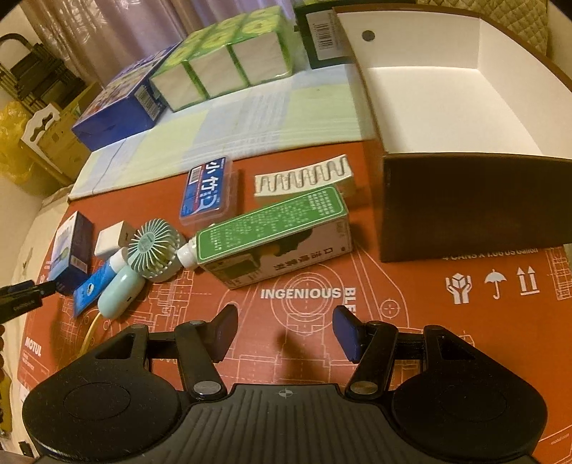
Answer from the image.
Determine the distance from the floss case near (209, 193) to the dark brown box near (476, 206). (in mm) Measured in 3D, the distance from the floss case near (209, 193) to the dark brown box near (476, 206) is 233 mm.
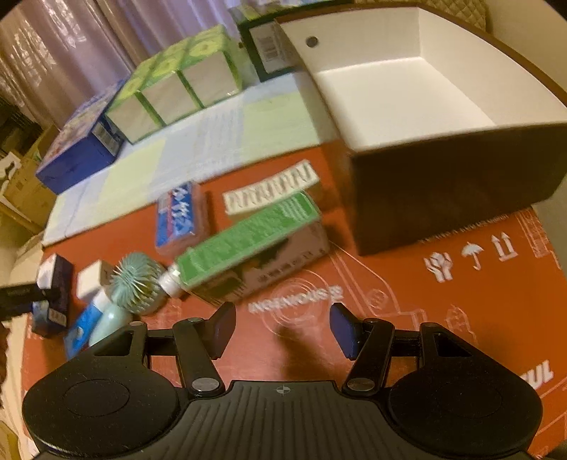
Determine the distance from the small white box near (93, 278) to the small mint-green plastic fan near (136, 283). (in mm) Measured in 3D, the distance from the small white box near (93, 278) to the small mint-green plastic fan near (136, 283) is 97 mm.
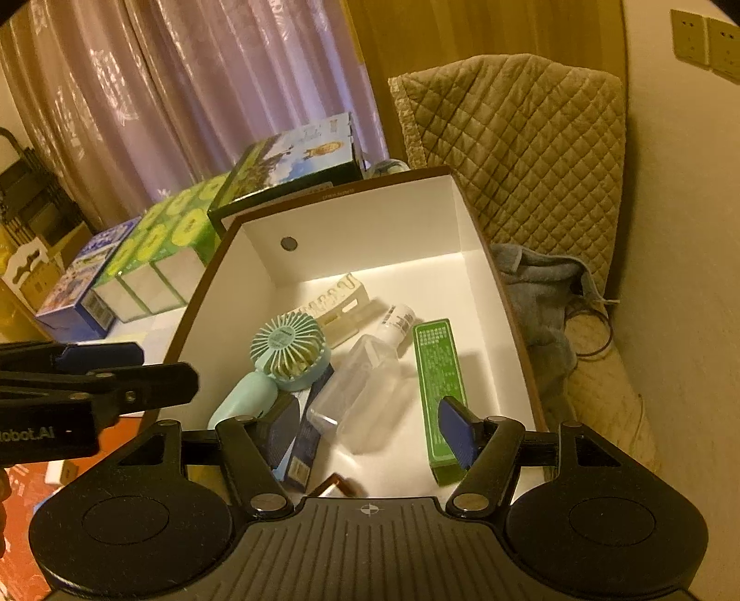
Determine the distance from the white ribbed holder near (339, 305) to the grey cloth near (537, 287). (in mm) Measured in 3D, the distance from the white ribbed holder near (339, 305) to the grey cloth near (537, 287) is 438 mm.
